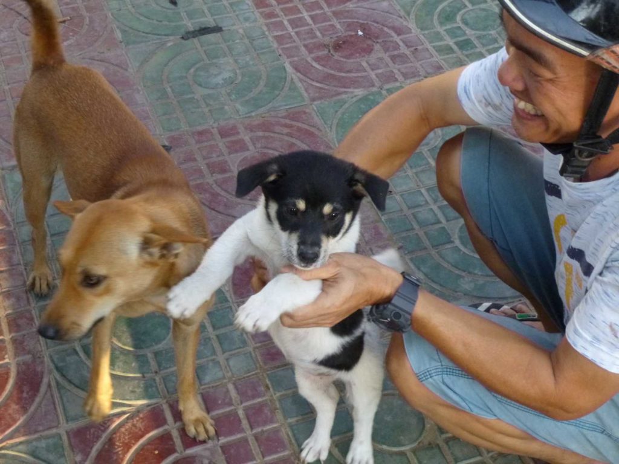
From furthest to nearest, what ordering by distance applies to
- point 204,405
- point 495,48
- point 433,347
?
point 495,48
point 204,405
point 433,347

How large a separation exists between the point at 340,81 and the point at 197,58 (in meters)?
0.91

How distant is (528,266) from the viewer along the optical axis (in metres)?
3.05

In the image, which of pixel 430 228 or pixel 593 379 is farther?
pixel 430 228

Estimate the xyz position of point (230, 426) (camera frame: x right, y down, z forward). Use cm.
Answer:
(-33, 81, 313)

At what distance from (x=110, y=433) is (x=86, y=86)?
1.46 meters

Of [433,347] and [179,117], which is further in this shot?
[179,117]

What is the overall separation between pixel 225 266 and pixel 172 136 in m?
1.74

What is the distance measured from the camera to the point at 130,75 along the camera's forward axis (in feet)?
15.1

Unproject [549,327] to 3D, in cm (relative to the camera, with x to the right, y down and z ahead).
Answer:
(101, 40, 318)

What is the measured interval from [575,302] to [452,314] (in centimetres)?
41

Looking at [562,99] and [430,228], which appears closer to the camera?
[562,99]

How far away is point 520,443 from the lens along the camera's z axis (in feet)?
8.82

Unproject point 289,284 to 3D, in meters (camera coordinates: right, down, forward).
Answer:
(-0.07, 0.18, 2.54)

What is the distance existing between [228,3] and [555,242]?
3181 millimetres

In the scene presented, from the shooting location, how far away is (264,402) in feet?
10.5

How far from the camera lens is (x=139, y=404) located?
318cm

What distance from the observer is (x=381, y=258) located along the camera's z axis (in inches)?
116

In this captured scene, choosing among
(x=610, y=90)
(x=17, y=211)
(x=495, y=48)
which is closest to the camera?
(x=610, y=90)

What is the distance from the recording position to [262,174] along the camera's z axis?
2.60 metres

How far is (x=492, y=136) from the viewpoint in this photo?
3.12 meters

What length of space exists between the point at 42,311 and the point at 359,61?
251 centimetres

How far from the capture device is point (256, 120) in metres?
4.37
